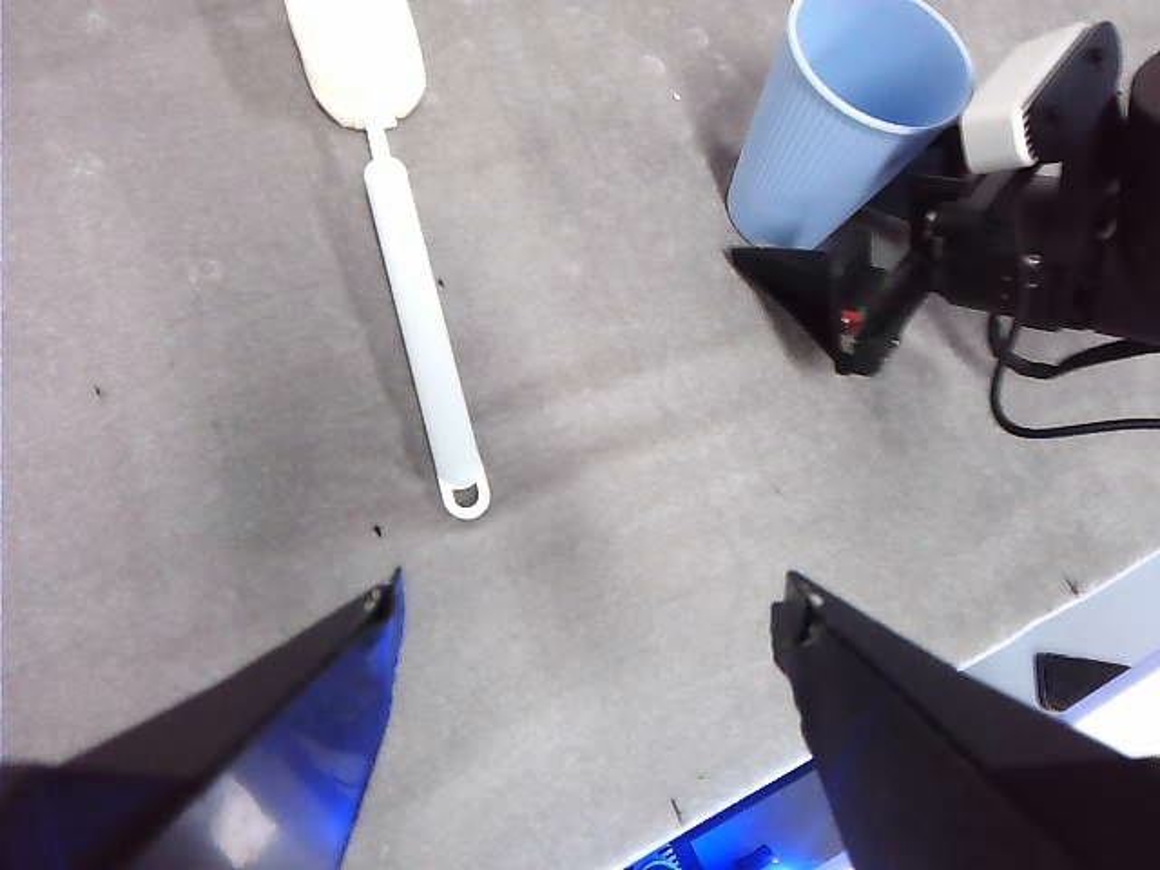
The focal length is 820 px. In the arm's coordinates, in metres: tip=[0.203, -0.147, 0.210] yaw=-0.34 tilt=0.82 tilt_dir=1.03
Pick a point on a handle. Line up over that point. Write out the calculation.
Handle: at (464, 490)
Where the gripper would land: (488, 732)
Offset right in the image ≈ -0.014 m
Offset up in the image ≈ 0.095 m
Image right, in the arm's axes = (cos(yaw), sin(yaw)) = (cos(-0.34), sin(-0.34)) = (0.943, -0.333)
Image up, in the arm's axes = (-sin(yaw), cos(yaw)) = (0.333, 0.943)
Move = offset right * image right + offset up * image up = -0.014 * (0.943, -0.333) + 0.095 * (0.333, 0.943) = (0.018, 0.094) m
Goal = tip + move = (0.203, -0.147) + (0.018, 0.094) = (0.221, -0.053) m
Length of the move = sqrt(0.018^2 + 0.094^2) = 0.096 m
Already lined up (within 0.02 m)? 0.096 >= 0.02, so no
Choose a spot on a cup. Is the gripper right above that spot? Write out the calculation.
Cup: at (872, 77)
Where the gripper would land: (488, 732)
Offset right in the image ≈ 0.165 m
Offset up in the image ≈ 0.294 m
Image right, in the arm's axes = (cos(yaw), sin(yaw)) = (cos(-0.34), sin(-0.34)) = (0.943, -0.333)
Image up, in the arm's axes = (-sin(yaw), cos(yaw)) = (0.333, 0.943)
Move = offset right * image right + offset up * image up = 0.165 * (0.943, -0.333) + 0.294 * (0.333, 0.943) = (0.253, 0.222) m
Goal = tip + move = (0.203, -0.147) + (0.253, 0.222) = (0.456, 0.075) m
Length of the move = sqrt(0.253^2 + 0.222^2) = 0.337 m
Lined up (within 0.02 m)? 0.337 >= 0.02, so no
